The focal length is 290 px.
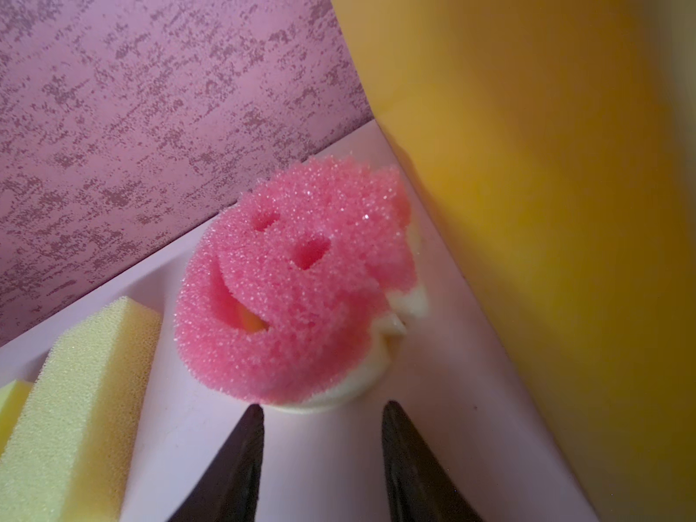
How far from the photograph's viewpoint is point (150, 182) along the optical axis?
29.0 centimetres

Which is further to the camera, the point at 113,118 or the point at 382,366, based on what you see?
the point at 113,118

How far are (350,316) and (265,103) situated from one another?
234mm

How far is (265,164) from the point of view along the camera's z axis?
0.302 metres

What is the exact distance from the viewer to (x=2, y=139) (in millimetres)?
231

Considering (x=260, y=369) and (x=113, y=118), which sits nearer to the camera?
(x=260, y=369)

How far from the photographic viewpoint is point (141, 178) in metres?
0.284

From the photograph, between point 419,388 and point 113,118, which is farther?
point 113,118

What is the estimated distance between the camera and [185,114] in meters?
0.250

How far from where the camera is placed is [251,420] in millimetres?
82

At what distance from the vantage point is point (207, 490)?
0.199 feet

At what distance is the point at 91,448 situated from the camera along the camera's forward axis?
0.407ft

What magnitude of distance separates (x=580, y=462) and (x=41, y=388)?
0.817 feet

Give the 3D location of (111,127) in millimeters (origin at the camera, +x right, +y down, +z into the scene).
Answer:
(-215, -113, 243)

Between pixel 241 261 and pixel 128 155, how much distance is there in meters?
0.242

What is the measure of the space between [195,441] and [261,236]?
9.2 cm

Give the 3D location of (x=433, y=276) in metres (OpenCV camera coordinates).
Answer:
(0.034, 0.006, 0.124)

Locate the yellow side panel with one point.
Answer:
(539,226)
